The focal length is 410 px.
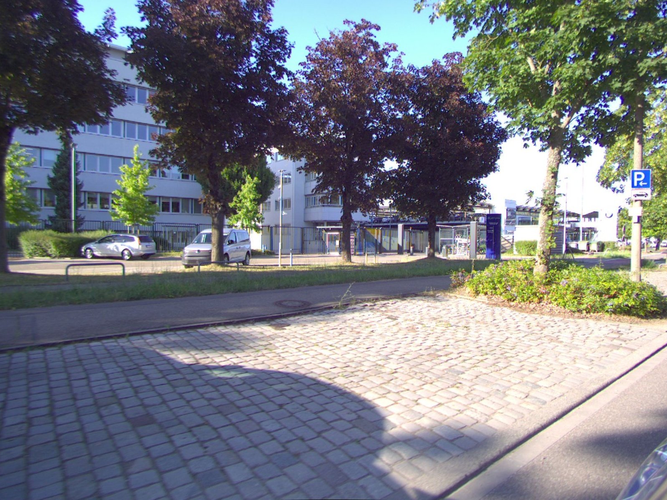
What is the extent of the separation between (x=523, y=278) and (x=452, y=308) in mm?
2217

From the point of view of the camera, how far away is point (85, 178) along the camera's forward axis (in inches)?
1596

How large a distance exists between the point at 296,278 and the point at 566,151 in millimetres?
8339

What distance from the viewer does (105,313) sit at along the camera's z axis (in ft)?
22.7

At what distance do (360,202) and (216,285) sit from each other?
1065 centimetres

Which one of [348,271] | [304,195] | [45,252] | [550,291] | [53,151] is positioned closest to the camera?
[550,291]

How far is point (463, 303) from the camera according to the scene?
9.41 metres

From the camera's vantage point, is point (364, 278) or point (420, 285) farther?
point (364, 278)

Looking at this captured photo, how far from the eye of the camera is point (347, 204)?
1961cm

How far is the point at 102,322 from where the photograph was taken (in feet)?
21.0

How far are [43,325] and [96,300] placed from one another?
2042 millimetres

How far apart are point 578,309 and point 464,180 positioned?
14.8 metres

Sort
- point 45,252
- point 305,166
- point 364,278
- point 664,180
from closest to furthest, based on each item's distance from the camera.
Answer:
point 364,278, point 305,166, point 664,180, point 45,252

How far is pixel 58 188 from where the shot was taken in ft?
117

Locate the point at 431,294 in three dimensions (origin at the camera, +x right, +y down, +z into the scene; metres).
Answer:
(2.45, 1.07, 10.39)

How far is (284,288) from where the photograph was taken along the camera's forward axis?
1036 centimetres

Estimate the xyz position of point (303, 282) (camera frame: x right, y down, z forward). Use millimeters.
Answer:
(-831, 854, 11396)

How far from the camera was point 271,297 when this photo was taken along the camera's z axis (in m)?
9.01

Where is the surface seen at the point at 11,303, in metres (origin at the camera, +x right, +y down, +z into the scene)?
(-5.69, 0.91, 7.34)

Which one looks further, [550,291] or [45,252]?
[45,252]

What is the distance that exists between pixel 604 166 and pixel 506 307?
20.9 metres

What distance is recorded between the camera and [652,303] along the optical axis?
28.4 feet

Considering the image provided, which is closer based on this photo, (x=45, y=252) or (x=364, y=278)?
(x=364, y=278)
